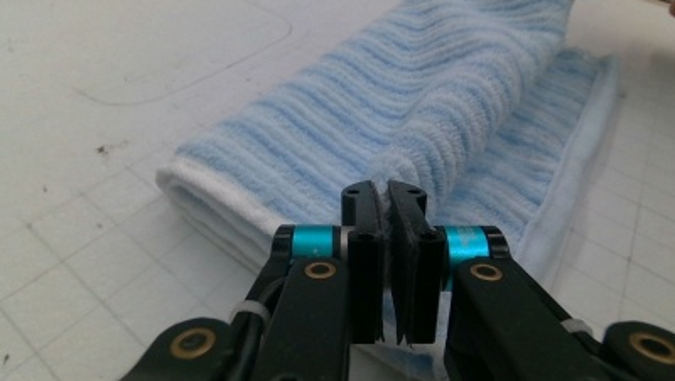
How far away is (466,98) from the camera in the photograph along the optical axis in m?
0.167

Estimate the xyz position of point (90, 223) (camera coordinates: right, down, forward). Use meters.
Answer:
(-0.093, 0.012, 0.138)

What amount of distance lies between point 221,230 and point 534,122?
0.180 m

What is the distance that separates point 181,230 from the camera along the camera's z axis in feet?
0.458

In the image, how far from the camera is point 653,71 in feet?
0.908

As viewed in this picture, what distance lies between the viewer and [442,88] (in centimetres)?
17.4

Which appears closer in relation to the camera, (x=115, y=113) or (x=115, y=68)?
(x=115, y=113)

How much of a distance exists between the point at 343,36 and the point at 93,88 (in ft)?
0.524

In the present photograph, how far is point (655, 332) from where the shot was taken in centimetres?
5.5

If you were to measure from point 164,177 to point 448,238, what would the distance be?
0.311 ft

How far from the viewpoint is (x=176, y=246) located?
0.134 meters

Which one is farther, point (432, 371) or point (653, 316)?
point (653, 316)

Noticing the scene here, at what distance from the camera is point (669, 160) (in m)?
0.201

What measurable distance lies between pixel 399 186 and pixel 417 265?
34mm

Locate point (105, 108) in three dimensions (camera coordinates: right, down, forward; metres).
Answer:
(-0.116, -0.041, 0.184)

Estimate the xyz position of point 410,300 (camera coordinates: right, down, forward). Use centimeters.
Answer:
(1.6, 2.4, 7.9)

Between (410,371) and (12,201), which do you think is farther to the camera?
(12,201)

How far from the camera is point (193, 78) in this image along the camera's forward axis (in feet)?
0.686

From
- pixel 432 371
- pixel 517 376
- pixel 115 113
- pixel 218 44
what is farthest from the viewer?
pixel 218 44

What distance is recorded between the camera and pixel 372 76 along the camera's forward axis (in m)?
0.200

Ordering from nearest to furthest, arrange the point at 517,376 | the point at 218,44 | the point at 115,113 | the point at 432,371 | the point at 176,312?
the point at 517,376
the point at 432,371
the point at 176,312
the point at 115,113
the point at 218,44

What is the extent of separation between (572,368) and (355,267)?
0.042 metres

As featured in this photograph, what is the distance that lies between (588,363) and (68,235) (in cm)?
15.7
